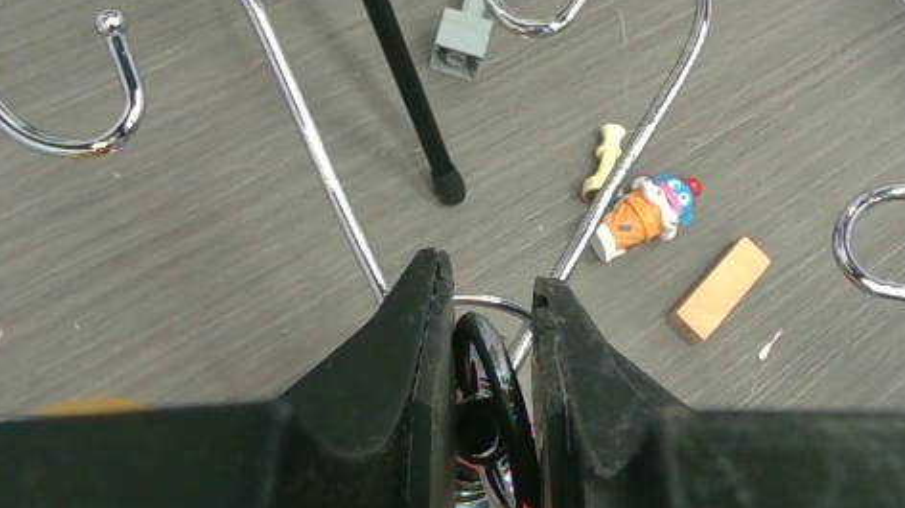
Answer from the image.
The forward offset of the wooden block at pixel (716, 296) from the gripper's fingertips along the gripper's axis is 0.201 m.
Seen from the wrist camera, the wooden block at pixel (716, 296) is offset from the fingertips by 0.126 m to the right.
